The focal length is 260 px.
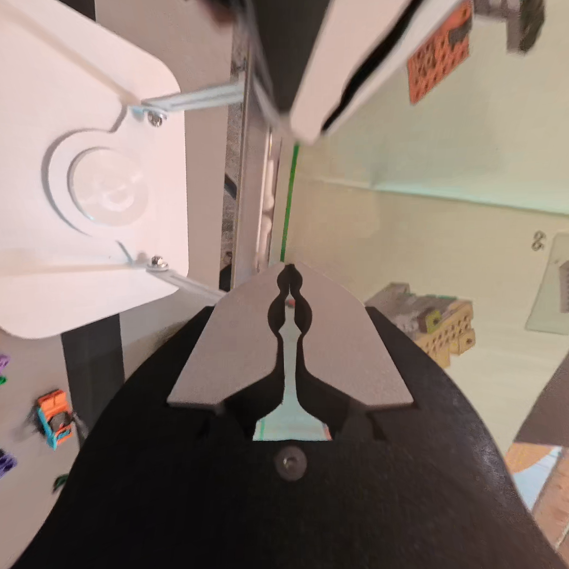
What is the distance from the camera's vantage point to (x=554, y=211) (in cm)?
12.3

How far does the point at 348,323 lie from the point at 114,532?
0.072 meters

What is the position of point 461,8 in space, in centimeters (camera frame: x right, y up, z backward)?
(7.1, 11.0, -10.0)

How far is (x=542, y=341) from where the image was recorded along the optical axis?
0.441ft

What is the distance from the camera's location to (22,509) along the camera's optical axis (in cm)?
22.2

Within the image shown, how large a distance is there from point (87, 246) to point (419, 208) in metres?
0.247

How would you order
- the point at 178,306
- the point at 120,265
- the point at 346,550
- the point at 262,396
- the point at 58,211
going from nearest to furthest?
the point at 346,550, the point at 262,396, the point at 58,211, the point at 120,265, the point at 178,306

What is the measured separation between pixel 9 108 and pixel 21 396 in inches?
7.93

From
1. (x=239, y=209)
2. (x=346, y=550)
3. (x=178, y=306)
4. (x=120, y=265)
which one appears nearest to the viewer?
(x=346, y=550)

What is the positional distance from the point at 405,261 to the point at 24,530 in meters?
0.373

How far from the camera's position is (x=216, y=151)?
1.056 ft

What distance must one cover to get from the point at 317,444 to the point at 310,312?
0.156 ft

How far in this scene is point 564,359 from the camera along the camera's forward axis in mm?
140

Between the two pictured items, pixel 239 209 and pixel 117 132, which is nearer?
pixel 239 209

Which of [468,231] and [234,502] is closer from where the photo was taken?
[234,502]

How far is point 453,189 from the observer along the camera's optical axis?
0.120 m

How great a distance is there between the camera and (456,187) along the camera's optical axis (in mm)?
120

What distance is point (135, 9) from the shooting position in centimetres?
21.1

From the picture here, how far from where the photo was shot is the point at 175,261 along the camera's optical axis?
11.79 inches

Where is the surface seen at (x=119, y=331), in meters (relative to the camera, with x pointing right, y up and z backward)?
(-0.165, -0.048, -0.263)

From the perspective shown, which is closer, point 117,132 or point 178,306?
point 117,132

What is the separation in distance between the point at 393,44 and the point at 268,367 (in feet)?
0.324

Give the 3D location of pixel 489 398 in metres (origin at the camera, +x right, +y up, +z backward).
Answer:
(0.122, -0.068, -0.151)
